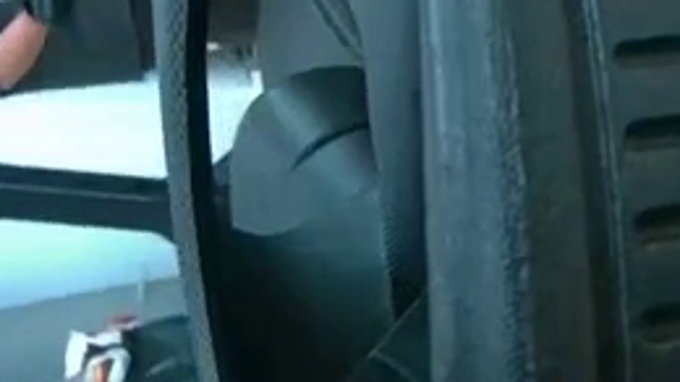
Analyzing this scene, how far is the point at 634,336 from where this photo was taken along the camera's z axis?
0.059 metres

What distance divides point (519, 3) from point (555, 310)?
0.92 inches

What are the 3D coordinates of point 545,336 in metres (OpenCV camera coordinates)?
(0.015, 0.010, 0.059)

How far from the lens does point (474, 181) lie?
6.4 cm

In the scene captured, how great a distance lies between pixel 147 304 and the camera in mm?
4421

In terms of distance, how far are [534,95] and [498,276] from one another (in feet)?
0.045

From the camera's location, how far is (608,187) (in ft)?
0.201

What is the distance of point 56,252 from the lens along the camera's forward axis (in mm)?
4648

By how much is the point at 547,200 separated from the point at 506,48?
12 mm

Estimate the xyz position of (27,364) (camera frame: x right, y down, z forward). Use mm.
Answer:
(-1361, 766, 4107)

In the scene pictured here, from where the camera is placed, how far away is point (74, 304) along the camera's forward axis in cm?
441.7

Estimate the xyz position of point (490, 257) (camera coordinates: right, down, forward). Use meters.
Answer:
(0.011, 0.005, 0.062)

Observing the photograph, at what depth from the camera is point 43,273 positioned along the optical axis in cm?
467.1

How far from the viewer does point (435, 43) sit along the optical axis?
6.7cm

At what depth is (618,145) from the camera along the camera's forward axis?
61 millimetres
